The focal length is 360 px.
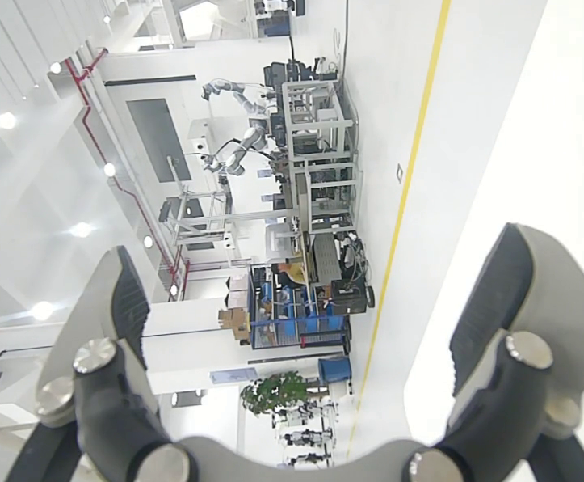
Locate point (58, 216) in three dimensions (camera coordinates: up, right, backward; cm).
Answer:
(39.9, -360.3, -566.6)

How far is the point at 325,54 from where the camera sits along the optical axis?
16.645 feet

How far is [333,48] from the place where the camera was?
4606 millimetres

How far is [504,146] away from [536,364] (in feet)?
1.14

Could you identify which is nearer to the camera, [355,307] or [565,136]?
[565,136]

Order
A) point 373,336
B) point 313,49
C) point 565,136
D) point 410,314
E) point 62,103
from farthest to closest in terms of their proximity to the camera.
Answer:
point 313,49 → point 62,103 → point 373,336 → point 410,314 → point 565,136

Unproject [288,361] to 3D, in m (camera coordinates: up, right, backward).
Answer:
(-1.932, -0.037, -5.921)

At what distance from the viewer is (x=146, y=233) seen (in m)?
7.50

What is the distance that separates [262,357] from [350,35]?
15.686 feet

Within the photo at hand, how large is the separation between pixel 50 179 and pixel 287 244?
373.1cm

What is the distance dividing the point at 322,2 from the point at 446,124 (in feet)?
12.82

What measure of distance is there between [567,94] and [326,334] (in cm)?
570.8

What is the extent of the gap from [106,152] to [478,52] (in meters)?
6.61

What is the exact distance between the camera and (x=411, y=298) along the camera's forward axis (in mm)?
2768

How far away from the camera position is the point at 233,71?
6.32 m

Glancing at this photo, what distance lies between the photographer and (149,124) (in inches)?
265.98

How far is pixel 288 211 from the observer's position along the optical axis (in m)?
4.66

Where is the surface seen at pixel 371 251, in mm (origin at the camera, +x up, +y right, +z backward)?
(-98, 877, -3908)

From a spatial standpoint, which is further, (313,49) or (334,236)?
(313,49)

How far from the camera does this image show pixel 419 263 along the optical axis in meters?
2.54

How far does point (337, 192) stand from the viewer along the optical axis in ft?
15.19

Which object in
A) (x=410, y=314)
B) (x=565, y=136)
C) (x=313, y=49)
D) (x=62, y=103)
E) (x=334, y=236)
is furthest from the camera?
(x=313, y=49)

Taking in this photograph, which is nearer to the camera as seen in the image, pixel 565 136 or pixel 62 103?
pixel 565 136
